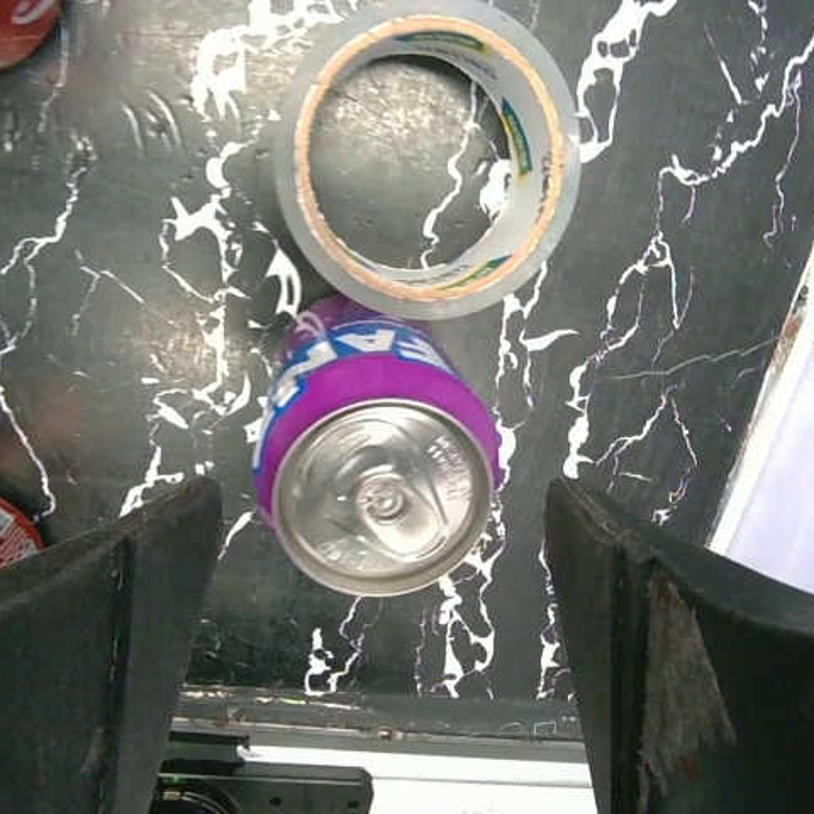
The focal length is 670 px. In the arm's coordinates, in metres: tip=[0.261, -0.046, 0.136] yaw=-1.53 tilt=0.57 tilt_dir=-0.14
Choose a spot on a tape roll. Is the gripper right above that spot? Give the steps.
Tape roll: at (423, 161)
Where the gripper would land: (379, 469)
Offset right in the image ≈ 0.027 m
Offset up in the image ≈ 0.074 m
Image right, in the arm's axes = (cos(yaw), sin(yaw)) = (cos(-1.53), sin(-1.53)) = (0.041, -0.999)
Image up, in the arm's axes = (-sin(yaw), cos(yaw)) = (0.999, 0.041)
Move = offset right × image right + offset up × image up = 0.027 × (0.041, -0.999) + 0.074 × (0.999, 0.041) = (0.075, -0.024) m
Target = tip + move = (0.261, -0.046) + (0.075, -0.024) = (0.336, -0.070) m
Distance to move = √(0.075² + (-0.024)²) = 0.079 m
Lined up (within 0.02 m)? 0.079 ≥ 0.02, so no
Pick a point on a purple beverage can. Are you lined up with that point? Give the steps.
Purple beverage can: at (379, 475)
Where the gripper would land: (379, 469)
Offset right in the image ≈ 0.000 m
Offset up in the image ≈ -0.002 m
Image right, in the arm's axes = (cos(yaw), sin(yaw)) = (cos(-1.53), sin(-1.53)) = (0.041, -0.999)
Image up, in the arm's axes = (-sin(yaw), cos(yaw)) = (0.999, 0.041)
Move = offset right × image right + offset up × image up = 0.000 × (0.041, -0.999) + (-0.002) × (0.999, 0.041) = (-0.002, 0.000) m
Target = tip + move = (0.261, -0.046) + (-0.002, 0.000) = (0.259, -0.046) m
Distance to move = √((-0.002)² + 0.000²) = 0.002 m
Lined up (within 0.02 m)? 0.002 < 0.02, so yes
